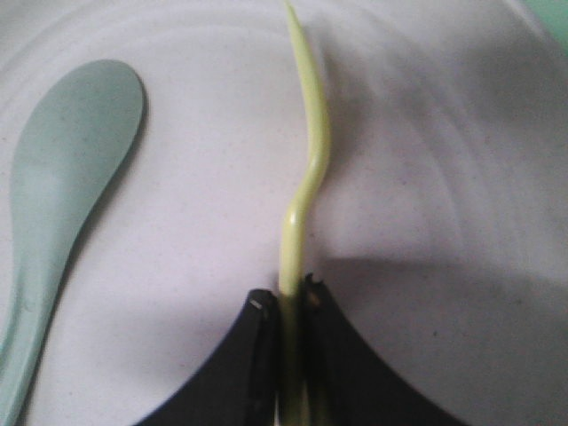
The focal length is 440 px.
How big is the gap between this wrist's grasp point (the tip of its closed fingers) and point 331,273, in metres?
0.021

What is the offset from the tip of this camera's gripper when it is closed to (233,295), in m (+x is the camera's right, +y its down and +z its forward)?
(-0.018, -0.003, 0.022)

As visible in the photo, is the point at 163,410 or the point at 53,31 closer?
the point at 163,410

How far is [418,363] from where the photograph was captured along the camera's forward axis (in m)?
0.121

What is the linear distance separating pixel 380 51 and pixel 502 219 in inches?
2.36

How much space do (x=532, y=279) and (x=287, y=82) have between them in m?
0.088

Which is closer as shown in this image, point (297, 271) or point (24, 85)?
point (297, 271)

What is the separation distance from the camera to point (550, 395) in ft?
0.351

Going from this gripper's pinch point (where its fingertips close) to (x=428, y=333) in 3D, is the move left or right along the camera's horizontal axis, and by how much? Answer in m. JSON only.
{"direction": "right", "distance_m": 0.038}

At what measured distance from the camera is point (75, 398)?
14.5cm

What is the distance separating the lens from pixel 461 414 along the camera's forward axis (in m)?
0.116

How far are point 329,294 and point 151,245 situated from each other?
0.214 ft

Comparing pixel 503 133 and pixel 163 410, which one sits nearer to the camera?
pixel 163 410

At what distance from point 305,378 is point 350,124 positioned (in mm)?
75

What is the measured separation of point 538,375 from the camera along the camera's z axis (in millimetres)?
109

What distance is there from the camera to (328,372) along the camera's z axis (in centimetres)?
7.7

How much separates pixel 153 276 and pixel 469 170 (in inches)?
4.01

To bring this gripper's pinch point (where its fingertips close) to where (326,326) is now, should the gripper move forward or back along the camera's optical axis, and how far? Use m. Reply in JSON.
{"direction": "back", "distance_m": 0.025}

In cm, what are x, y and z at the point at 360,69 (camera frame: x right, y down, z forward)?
(2.5, -4.1, 13.5)

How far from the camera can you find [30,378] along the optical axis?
145 millimetres

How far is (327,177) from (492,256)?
51 millimetres

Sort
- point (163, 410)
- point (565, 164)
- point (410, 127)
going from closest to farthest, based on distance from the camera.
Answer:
point (163, 410) → point (565, 164) → point (410, 127)

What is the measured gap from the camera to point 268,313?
0.320ft

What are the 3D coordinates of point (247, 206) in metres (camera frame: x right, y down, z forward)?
(-0.011, 0.001, 0.139)

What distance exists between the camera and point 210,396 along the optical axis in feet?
0.225

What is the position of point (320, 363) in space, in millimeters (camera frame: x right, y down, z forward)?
(8, 32, 88)

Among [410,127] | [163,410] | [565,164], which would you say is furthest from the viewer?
[410,127]
